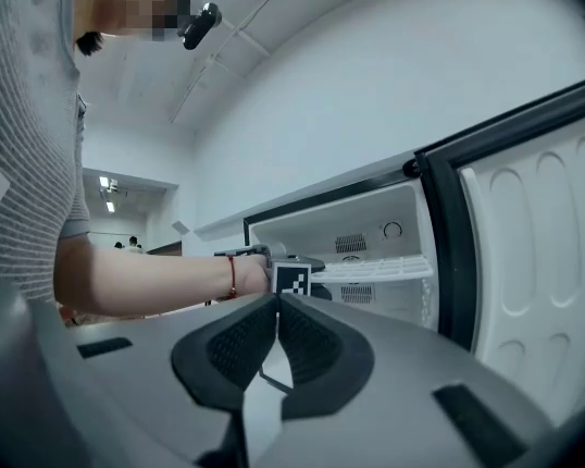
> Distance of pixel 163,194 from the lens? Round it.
319 centimetres
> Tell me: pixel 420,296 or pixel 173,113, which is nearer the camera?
Pixel 420,296
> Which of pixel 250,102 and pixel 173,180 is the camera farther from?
Pixel 173,180
